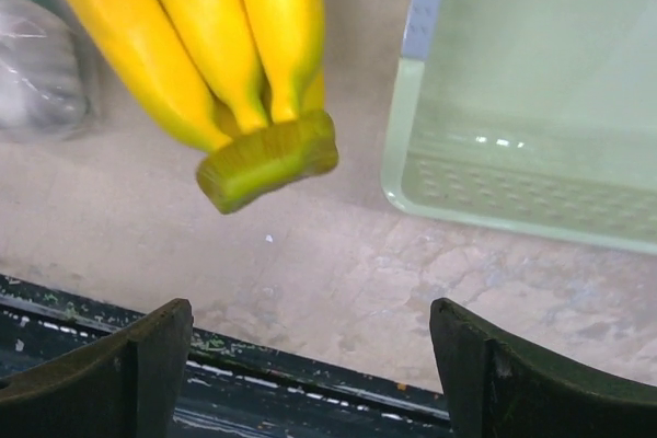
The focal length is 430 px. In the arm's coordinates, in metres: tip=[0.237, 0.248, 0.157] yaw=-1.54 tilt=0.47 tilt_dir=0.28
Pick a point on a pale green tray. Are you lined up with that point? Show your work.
Pale green tray: at (523, 119)
Where the gripper would land: (341, 190)
Error right in the picture ≈ 0.107 m
Error up in the picture ≈ 0.047 m
Picture right, in the arm's axes = (cos(yaw), sin(yaw)) = (cos(-1.54), sin(-1.54)) = (0.031, -1.000)
Picture up, in the arm's axes = (-sin(yaw), cos(yaw)) = (1.000, 0.031)
Move = error right · picture right + error up · picture up = 0.107 · (0.031, -1.000) + 0.047 · (1.000, 0.031) = (0.050, -0.106) m
Target = tip + move = (0.237, 0.248) + (0.050, -0.106) = (0.287, 0.142) m
Distance to move = √(0.050² + (-0.106)²) = 0.117 m
Lined up (within 0.02 m)? 0.117 ≥ 0.02, so no
